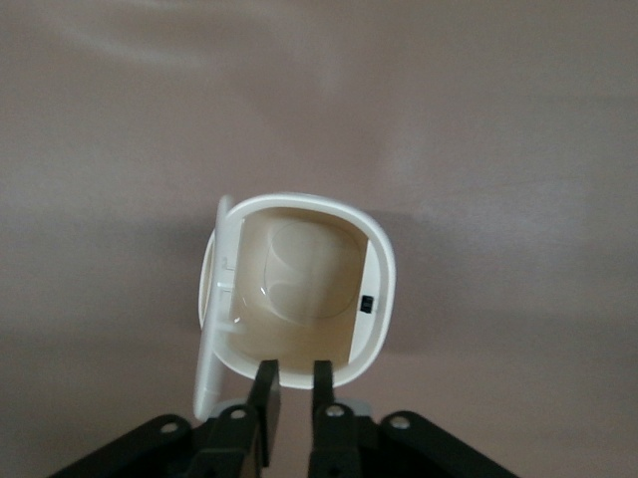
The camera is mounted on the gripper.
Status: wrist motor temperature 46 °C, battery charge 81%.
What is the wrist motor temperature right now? The wrist motor temperature is 46 °C.
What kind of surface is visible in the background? A plain, smooth, pinkish-beige surface
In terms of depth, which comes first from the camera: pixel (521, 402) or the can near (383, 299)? The can near (383, 299)
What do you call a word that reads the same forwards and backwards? A word that reads the same in both directions is called a palindrome.
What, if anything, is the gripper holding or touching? Nothing clearly held; fingertips overlap a white container's rim
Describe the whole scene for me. A white, rounded container sits open on a plain pinkish-beige surface, with what looks like a flipped-up lid along its left side. Its inside looks empty, and there is a small dark square near its right rim. Two black gripper fingers reach in from the bottom of the photo.
